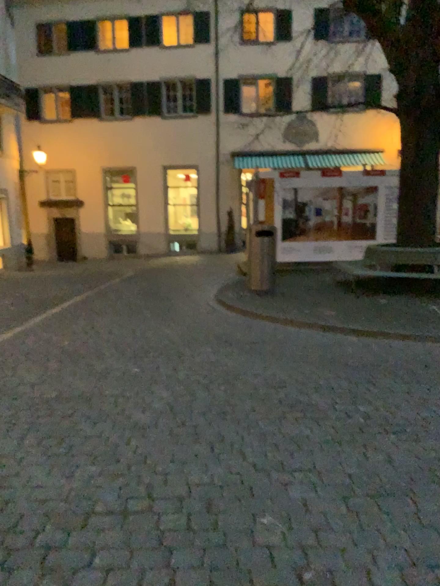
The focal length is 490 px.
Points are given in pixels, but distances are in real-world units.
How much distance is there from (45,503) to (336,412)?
2024 mm

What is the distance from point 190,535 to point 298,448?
1.01 m

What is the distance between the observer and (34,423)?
135 inches

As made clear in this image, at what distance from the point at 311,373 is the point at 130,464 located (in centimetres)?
207

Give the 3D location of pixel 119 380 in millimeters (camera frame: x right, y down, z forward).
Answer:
(-870, 814, 4277)

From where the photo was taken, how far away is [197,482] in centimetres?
260

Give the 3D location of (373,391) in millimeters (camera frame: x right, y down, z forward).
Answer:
(1230, 836, 3910)

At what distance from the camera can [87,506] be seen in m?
2.42

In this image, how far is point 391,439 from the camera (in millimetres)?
3084

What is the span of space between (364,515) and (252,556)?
61cm

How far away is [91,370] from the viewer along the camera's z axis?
178 inches

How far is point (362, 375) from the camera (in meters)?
4.28

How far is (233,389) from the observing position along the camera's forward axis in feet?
13.2

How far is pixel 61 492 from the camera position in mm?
2549

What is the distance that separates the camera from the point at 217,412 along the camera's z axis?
3.56 meters

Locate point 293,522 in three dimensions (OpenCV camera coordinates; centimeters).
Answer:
(34, 108, 226)
